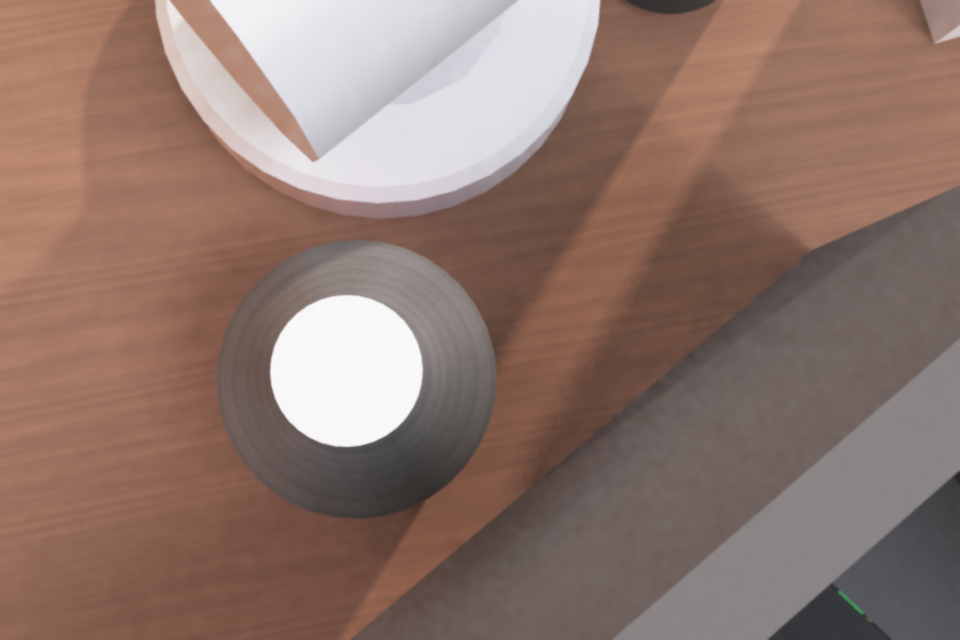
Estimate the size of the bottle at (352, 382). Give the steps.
True size: about 6.4 cm
Endpoints: (258, 477), (454, 281)
Size in the image = sqrt((454 - 258)^2 + (477 - 281)^2) = 277 px
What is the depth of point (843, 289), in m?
0.273
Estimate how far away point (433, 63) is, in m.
0.260
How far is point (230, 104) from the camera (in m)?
0.349
